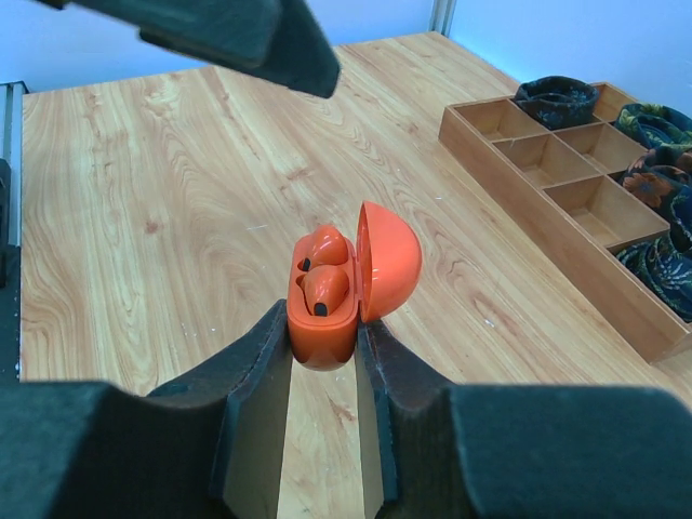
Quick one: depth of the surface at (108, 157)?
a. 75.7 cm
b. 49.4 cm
b.
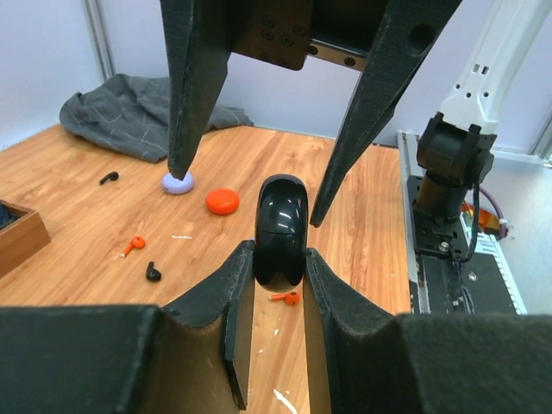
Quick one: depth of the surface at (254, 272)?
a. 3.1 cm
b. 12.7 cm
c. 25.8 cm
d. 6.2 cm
b.
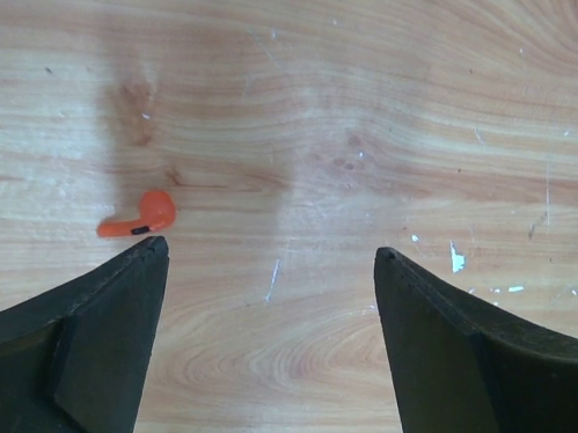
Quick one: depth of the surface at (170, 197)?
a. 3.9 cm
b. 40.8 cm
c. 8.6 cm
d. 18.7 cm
d.
